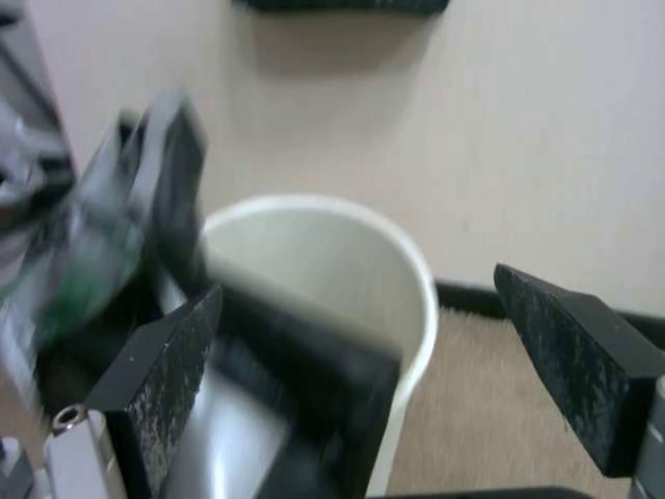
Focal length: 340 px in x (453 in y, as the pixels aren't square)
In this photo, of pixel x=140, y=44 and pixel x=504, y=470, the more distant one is pixel x=140, y=44.
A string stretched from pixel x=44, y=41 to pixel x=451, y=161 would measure 30 in.
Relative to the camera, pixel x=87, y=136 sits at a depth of 27 in.
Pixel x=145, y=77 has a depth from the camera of 24 in.
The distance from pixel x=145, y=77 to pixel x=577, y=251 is 32 in.
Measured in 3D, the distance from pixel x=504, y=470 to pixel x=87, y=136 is 35 in.
